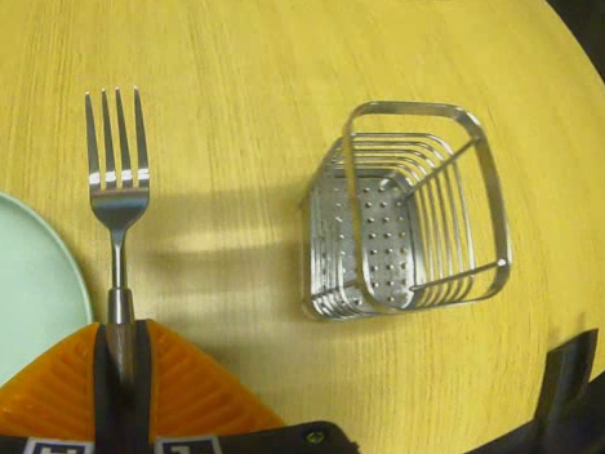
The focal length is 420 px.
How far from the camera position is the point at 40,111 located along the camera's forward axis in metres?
0.260

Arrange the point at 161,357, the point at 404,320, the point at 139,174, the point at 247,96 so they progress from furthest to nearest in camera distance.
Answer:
the point at 247,96, the point at 404,320, the point at 139,174, the point at 161,357

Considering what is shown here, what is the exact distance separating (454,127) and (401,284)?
149 mm

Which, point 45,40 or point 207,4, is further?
point 207,4

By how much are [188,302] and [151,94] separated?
0.174 m

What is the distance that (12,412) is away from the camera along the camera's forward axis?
0.076 meters

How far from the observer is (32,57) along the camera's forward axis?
274 mm

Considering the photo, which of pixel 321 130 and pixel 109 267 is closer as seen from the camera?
pixel 109 267

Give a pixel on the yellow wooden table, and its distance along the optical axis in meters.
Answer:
[245,31], 0.317 meters

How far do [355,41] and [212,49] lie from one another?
0.412ft

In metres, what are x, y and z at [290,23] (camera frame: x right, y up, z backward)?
(0.003, 0.196, -0.329)

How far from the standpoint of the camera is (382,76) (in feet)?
1.066

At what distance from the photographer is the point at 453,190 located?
0.991 feet

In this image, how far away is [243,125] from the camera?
0.938 ft

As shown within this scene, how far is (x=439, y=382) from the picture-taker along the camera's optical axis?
0.833ft

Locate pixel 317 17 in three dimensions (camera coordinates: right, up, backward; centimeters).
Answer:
(2.9, 20.6, -33.7)

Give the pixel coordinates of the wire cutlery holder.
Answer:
[406,212]

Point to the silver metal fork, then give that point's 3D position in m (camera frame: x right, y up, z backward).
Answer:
(116, 179), at (-0.069, 0.020, -0.145)

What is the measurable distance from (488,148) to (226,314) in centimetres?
17.4

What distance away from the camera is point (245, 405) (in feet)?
0.329
